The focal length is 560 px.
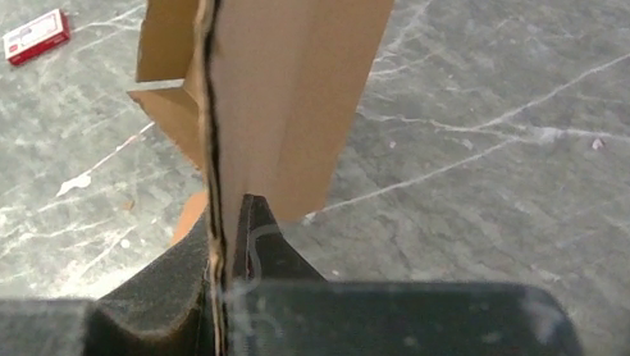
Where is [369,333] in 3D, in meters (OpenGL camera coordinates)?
(0.003, -0.009, -0.033)

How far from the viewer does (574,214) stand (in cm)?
38.8

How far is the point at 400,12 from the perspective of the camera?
48.8 centimetres

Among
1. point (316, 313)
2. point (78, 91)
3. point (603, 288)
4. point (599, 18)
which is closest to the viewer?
point (316, 313)

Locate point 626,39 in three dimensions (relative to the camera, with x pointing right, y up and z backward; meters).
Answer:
(0.235, 0.106, -0.436)

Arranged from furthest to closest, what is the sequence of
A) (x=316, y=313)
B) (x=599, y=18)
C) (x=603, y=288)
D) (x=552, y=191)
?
(x=599, y=18), (x=552, y=191), (x=603, y=288), (x=316, y=313)

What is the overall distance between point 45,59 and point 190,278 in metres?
0.552

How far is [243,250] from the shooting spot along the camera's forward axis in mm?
100

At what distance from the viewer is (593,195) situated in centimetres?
39.1

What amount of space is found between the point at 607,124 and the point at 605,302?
12.7cm

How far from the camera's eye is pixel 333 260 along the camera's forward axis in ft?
1.324

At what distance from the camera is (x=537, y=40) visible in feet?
1.477

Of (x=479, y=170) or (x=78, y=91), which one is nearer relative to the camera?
(x=479, y=170)

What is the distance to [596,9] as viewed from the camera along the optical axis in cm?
45.2

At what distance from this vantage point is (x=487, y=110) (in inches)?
16.99

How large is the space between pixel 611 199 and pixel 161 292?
1.235ft

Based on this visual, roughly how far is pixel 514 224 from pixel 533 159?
5.2 cm

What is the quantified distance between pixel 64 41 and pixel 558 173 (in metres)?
0.481

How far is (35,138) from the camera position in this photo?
1.663 feet

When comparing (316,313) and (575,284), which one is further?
(575,284)

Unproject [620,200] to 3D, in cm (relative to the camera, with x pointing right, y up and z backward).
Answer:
(20.0, -1.4, -38.6)

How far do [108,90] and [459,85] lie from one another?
32.1 cm

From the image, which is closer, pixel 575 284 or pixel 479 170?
pixel 575 284
